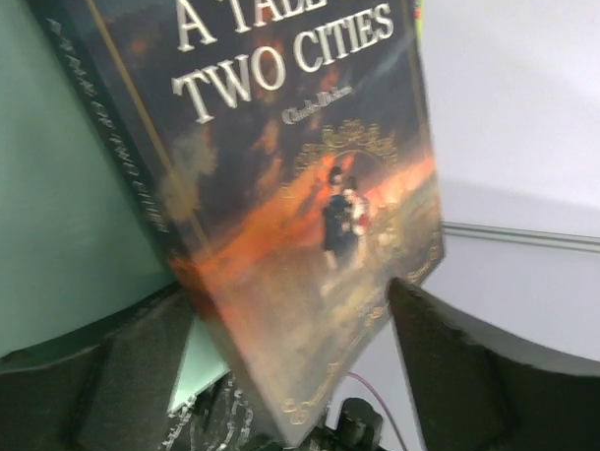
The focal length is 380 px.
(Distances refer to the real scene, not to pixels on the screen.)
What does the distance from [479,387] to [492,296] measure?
0.913 m

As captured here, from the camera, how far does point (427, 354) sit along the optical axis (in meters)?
0.102

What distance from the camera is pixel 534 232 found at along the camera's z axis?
857 millimetres

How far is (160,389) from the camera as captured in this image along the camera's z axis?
0.347ft

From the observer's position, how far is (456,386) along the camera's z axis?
0.084m

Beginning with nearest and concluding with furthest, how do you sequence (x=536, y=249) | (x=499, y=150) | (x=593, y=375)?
(x=593, y=375) → (x=499, y=150) → (x=536, y=249)

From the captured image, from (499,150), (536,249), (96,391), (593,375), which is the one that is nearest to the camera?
(593,375)

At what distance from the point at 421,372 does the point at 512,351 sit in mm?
36

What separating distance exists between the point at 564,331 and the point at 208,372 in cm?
87.6

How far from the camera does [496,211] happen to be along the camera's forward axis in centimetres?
85.6

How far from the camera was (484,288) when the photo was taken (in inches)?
35.17

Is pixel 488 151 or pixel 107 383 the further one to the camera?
pixel 488 151

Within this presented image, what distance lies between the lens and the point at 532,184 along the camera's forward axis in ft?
2.310

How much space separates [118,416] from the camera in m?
0.080

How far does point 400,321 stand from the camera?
12.6 centimetres

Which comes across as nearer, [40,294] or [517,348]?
[517,348]

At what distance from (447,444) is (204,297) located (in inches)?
3.11

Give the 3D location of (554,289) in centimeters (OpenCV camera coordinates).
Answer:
(54.9, 13.9, 82.2)

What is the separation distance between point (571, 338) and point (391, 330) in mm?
425

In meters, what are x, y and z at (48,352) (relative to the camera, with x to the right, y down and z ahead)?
(-0.049, 0.025, 0.073)

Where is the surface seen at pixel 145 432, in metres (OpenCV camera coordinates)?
(-0.039, 0.052, 0.094)

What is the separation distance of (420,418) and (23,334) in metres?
0.114
